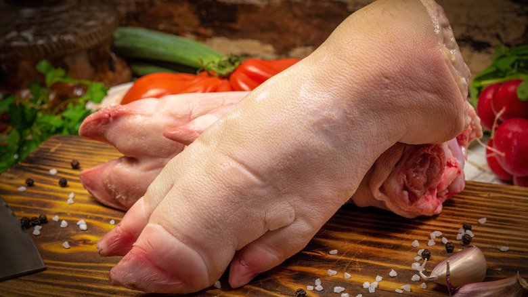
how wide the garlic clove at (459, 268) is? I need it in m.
0.014 m
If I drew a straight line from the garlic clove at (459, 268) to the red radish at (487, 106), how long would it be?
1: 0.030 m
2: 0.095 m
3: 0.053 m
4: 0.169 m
4: 0.169 m
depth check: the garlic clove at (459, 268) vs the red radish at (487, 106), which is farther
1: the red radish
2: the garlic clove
1: the red radish
